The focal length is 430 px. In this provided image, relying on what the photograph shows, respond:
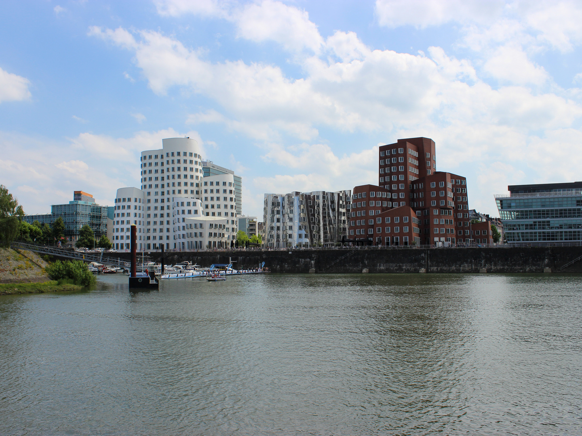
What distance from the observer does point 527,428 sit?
1804cm

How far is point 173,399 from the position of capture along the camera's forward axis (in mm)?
21665

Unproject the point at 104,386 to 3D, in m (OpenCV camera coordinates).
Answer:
(-10.30, 9.29, 23.57)

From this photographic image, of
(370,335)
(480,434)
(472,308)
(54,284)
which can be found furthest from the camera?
(54,284)

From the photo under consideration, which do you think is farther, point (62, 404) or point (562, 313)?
point (562, 313)

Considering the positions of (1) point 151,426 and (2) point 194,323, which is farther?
(2) point 194,323

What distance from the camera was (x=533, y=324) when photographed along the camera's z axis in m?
39.8

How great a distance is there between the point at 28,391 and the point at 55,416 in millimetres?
4325

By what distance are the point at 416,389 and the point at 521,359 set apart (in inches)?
394

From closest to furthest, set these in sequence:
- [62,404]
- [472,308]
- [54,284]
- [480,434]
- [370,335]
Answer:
[480,434], [62,404], [370,335], [472,308], [54,284]

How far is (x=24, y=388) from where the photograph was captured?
23.0m

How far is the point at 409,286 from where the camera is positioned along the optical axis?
3110 inches

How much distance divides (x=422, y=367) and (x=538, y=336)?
1455cm

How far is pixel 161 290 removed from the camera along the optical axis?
77866 mm

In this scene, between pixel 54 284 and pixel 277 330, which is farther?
pixel 54 284

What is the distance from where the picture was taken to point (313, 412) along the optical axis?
19930 mm

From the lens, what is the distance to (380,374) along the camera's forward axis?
2535cm

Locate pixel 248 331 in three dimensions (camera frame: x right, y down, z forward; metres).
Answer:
(-3.77, 10.11, 37.90)

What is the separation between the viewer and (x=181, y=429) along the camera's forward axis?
718 inches

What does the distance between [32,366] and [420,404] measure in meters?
23.4

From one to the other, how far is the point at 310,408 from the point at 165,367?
10.9 m

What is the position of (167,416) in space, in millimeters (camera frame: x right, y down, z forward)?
(-5643, 9114, 19556)

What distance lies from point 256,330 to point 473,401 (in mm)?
21279
